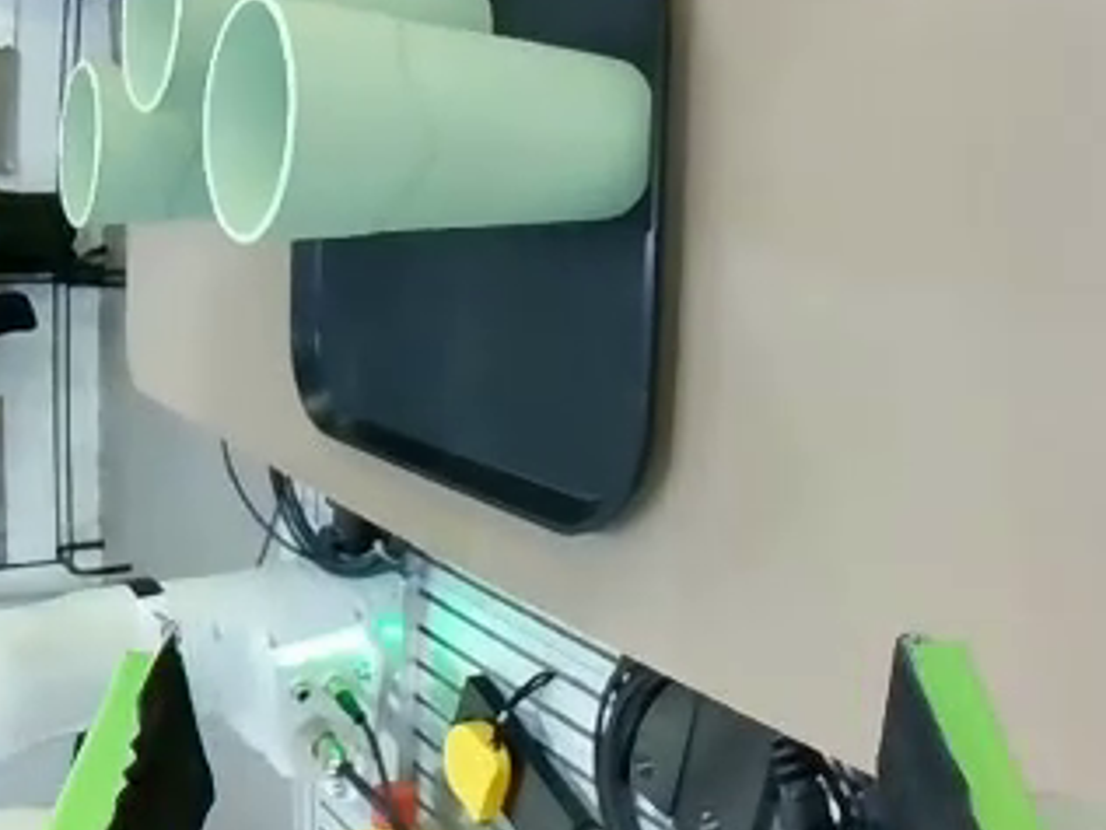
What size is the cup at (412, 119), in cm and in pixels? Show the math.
True span ≈ 17.0 cm
Edge pixels: (204, 119), (649, 119)
Apparent span = 649 - 204 = 445 px
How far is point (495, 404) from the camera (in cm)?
60.0
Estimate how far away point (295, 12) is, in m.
0.41
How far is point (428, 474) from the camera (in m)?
0.62
